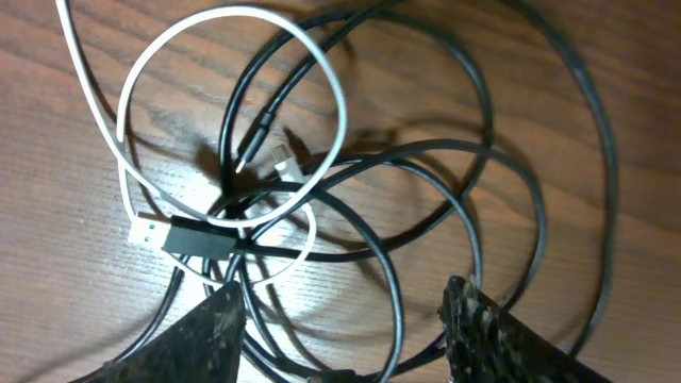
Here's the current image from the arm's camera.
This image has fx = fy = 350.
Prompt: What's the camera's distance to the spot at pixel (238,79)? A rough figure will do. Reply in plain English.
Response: 15 cm.

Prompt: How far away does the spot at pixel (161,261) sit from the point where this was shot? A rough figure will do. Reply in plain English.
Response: Somewhere near 18 cm.

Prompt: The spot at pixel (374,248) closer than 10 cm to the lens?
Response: No.

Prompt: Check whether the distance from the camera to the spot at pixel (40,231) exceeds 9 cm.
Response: Yes.

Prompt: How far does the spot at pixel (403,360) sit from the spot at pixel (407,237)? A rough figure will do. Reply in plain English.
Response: approx 9 cm

